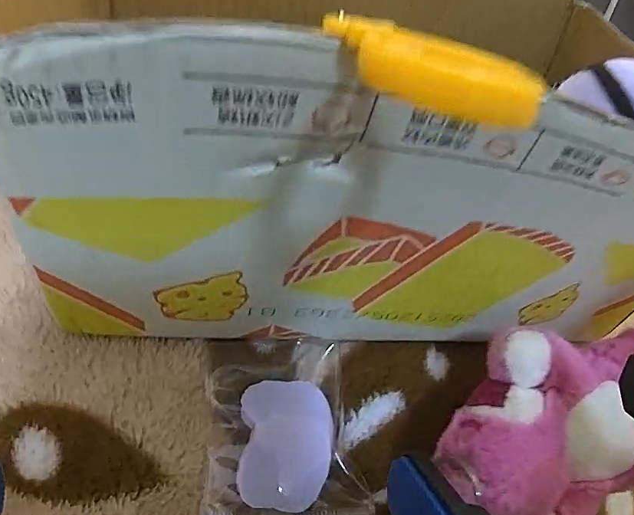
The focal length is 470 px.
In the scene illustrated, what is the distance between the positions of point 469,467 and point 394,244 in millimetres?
66

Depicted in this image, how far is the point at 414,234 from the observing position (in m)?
0.123

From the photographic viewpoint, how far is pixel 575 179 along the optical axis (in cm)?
10.9

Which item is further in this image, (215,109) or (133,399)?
(133,399)

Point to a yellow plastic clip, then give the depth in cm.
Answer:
[434, 67], 4.8 cm

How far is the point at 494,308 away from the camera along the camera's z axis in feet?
0.526

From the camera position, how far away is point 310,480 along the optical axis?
13.4 cm

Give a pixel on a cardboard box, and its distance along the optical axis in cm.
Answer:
(280, 221), 11.3 cm

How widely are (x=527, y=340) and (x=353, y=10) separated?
0.534 feet

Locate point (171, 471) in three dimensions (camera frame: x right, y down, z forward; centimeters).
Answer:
(-4.3, 6.7, 13.2)

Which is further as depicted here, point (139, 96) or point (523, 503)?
point (523, 503)

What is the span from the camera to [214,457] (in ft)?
0.448

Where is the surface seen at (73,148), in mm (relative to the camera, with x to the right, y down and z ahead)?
(-47, -23, 84)

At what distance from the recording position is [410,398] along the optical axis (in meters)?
0.171

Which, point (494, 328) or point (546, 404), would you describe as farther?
point (494, 328)

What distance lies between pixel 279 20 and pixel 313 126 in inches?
5.74

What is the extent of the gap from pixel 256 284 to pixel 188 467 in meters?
0.062

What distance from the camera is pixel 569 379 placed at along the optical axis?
0.139 m

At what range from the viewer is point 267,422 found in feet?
0.459
